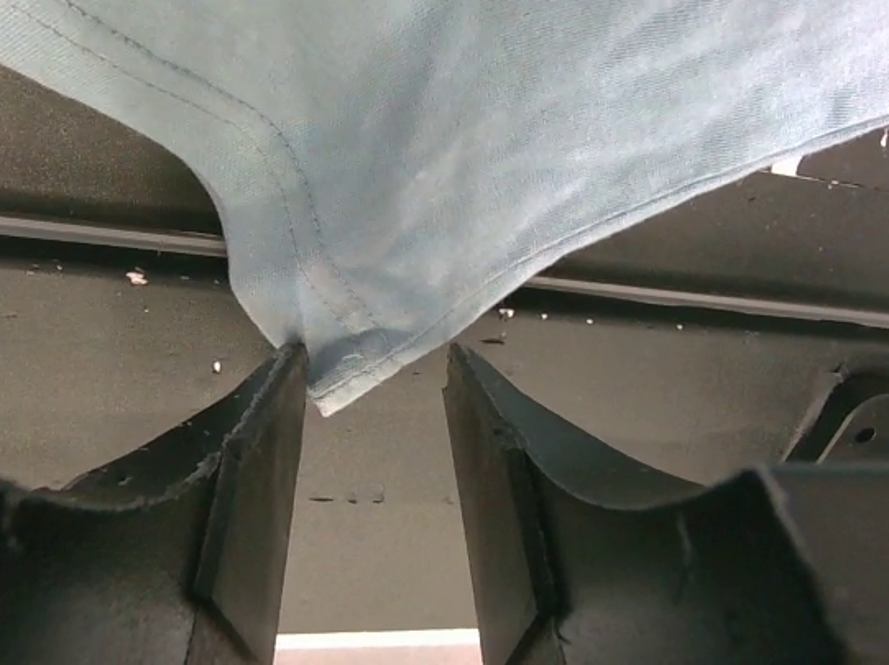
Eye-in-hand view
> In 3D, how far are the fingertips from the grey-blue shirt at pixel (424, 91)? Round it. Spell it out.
six centimetres
